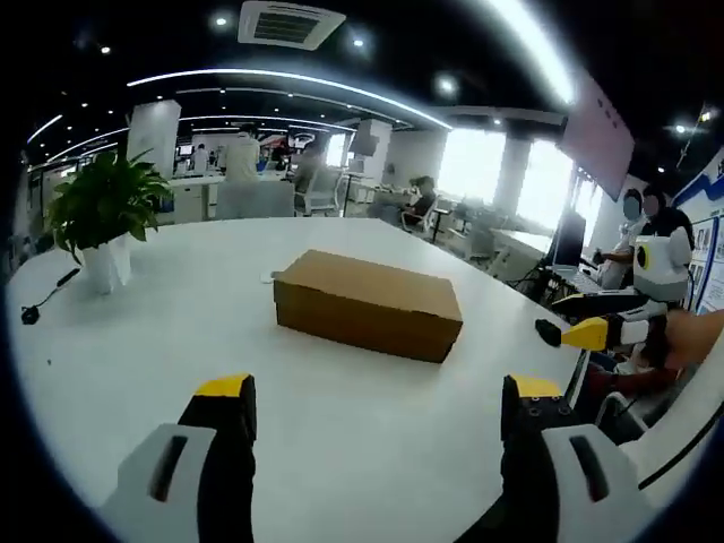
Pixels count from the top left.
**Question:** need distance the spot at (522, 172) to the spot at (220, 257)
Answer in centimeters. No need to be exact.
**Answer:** Roughly 492cm

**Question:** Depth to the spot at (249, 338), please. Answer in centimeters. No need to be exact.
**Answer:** Roughly 39cm

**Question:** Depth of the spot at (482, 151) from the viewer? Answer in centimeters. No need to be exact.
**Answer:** Roughly 427cm

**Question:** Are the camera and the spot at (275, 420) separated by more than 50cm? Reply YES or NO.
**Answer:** NO

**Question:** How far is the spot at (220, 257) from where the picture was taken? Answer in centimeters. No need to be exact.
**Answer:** Roughly 74cm

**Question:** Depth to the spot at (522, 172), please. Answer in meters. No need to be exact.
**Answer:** Roughly 3.70m

